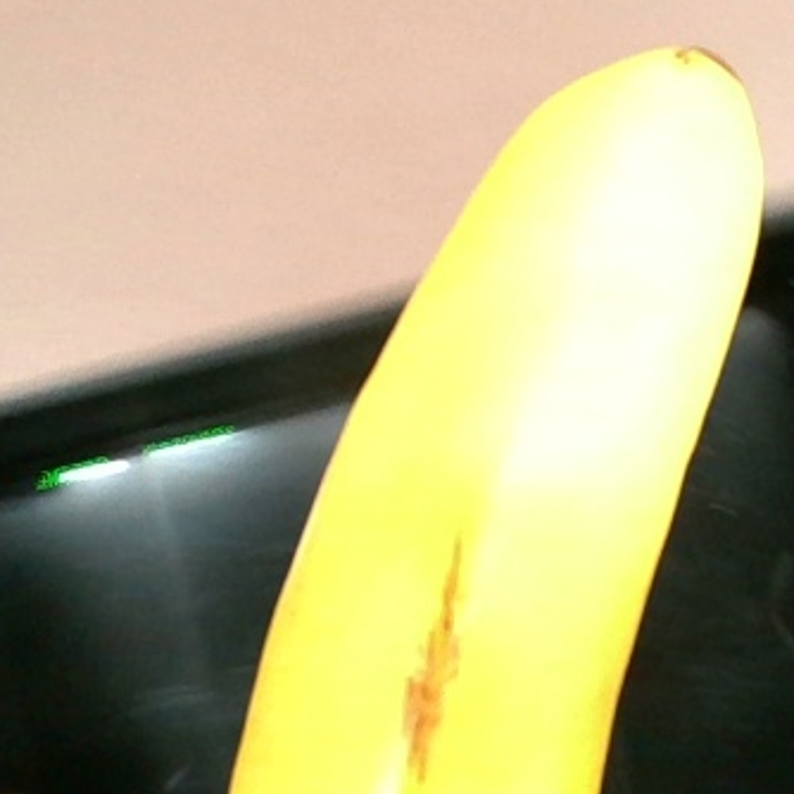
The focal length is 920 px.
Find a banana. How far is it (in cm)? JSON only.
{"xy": [459, 605], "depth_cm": 10.1}
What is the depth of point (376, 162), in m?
0.299
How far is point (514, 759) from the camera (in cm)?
10.1
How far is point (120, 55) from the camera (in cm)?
30.5
